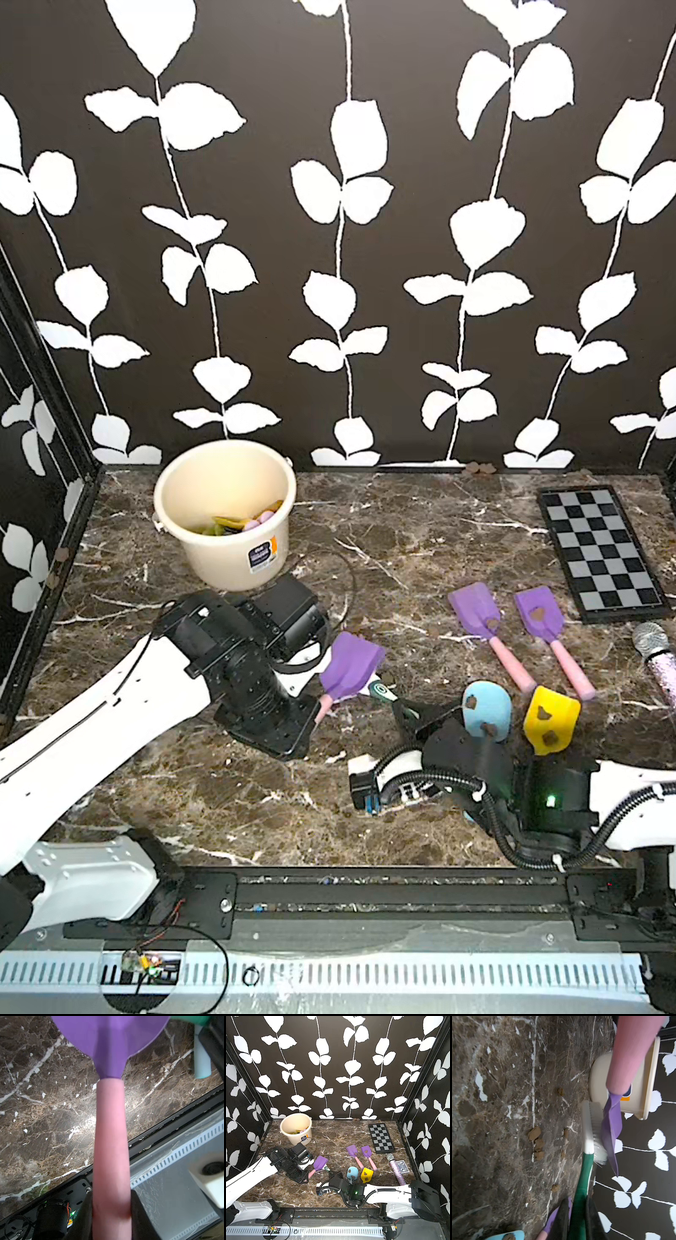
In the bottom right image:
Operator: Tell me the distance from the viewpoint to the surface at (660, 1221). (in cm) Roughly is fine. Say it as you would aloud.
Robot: Forty-eight centimetres.
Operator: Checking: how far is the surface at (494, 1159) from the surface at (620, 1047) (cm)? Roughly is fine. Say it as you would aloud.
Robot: Nineteen centimetres.
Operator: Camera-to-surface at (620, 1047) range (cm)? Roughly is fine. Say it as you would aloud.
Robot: Six centimetres.
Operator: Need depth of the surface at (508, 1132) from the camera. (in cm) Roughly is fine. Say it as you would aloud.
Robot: Nineteen centimetres.
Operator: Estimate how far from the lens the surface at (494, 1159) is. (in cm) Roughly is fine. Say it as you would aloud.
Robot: Eighteen centimetres.
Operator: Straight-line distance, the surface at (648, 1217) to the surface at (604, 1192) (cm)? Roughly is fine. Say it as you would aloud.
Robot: Twenty-one centimetres.
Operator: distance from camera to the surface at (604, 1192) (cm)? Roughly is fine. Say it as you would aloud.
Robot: Sixty-two centimetres.
